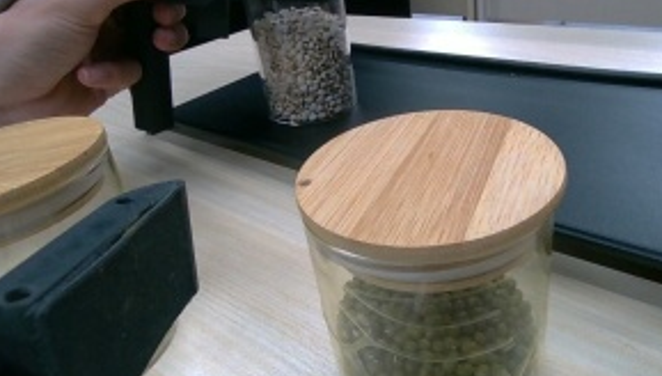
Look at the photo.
In this image, the surface at (117,127) is behind the surface at (399,287) by roughly fourteen inches.
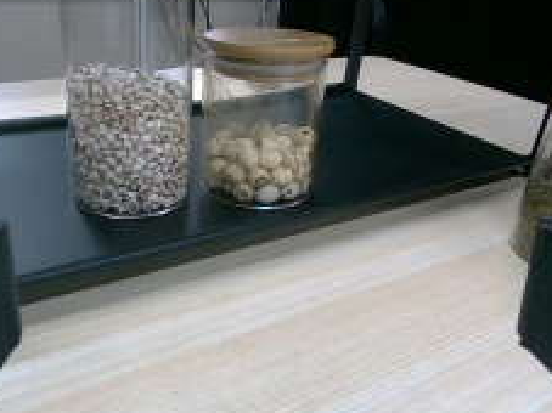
In this image, the surface at (421,127) is behind the surface at (108,365) by roughly eleven inches.
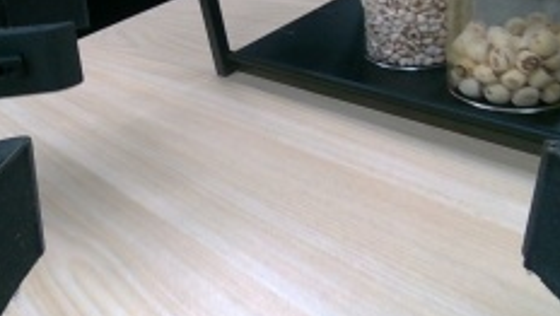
In this image, the surface at (129,170) is behind the surface at (411,300) by roughly four inches.
